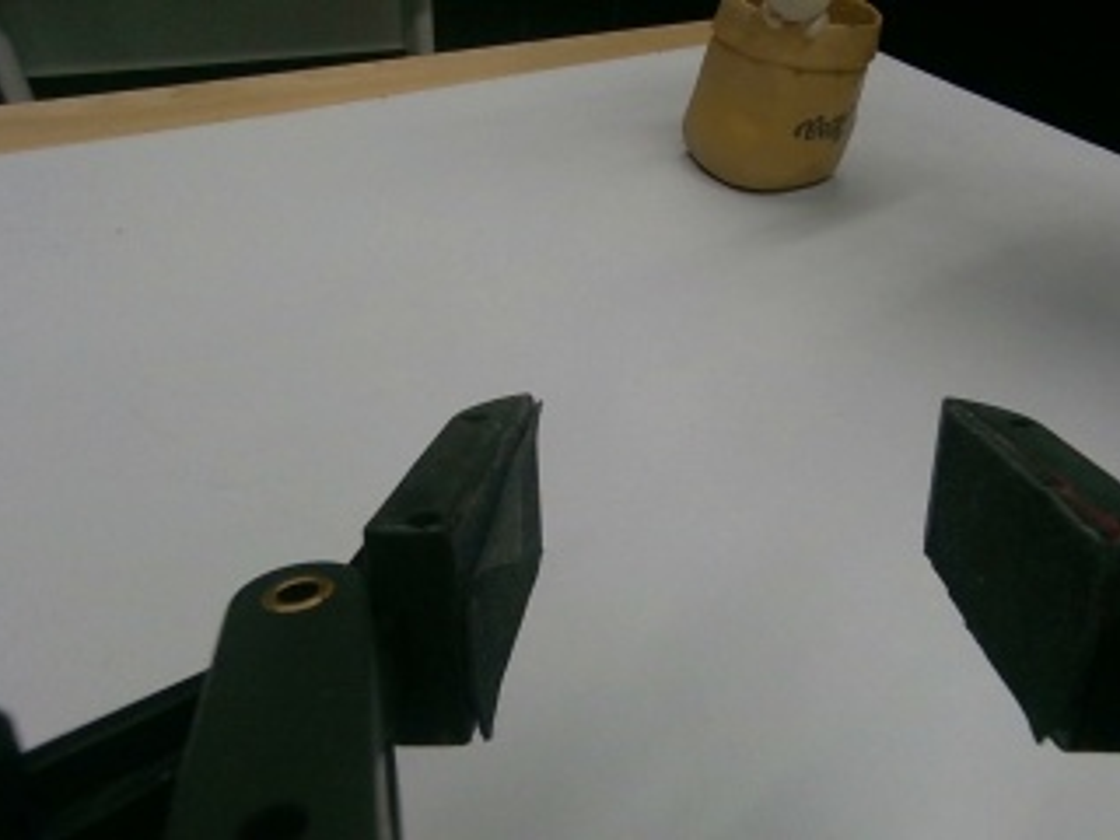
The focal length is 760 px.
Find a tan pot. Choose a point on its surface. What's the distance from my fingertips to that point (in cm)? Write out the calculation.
Where the fingertips would meet: pixel (730, 463), depth ≈ 11.2 cm
Tan pot: pixel (771, 110), depth ≈ 34.1 cm
Forward = object depth - fingertip depth = 34.1 - 11.2 = 22.9 cm
Right of the fingertips ≈ 4.0 cm
Down from the fingertips ≈ -14.6 cm
Straight-line distance = √(forward² + right² + down²) = √(22.9² + 4.0² + (-14.6)²) = 27.5 cm
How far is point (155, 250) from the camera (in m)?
0.266
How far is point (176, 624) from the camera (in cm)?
16.7
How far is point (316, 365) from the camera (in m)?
0.235
